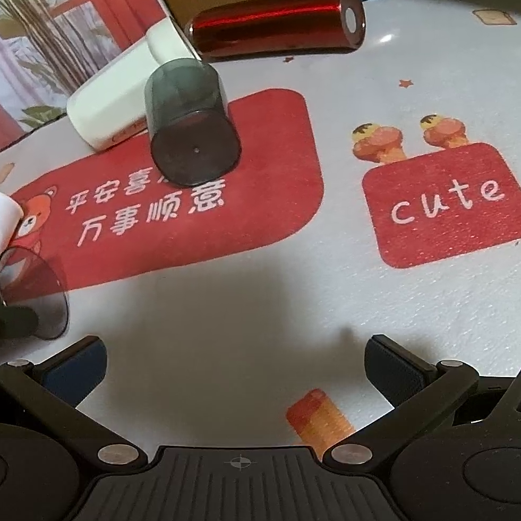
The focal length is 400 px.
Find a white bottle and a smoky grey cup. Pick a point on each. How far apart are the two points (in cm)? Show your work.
White bottle: pixel (117, 97), depth ~ 32.6 cm
Smoky grey cup: pixel (191, 124), depth ~ 25.7 cm
Offset in the image plane ~ 9.3 cm
Depth offset = 32.6 - 25.7 = 6.9 cm
Total distance = sqrt(offset in the image plane**2 + depth offset**2) = sqrt(9.3**2 + 6.9**2) = 11.6 cm
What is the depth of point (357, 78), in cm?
30.7
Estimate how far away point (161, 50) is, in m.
0.307
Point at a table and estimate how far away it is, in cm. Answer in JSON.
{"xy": [494, 325], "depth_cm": 15.9}
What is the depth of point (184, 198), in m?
0.290
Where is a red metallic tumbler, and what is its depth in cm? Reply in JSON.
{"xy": [276, 23], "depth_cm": 34.2}
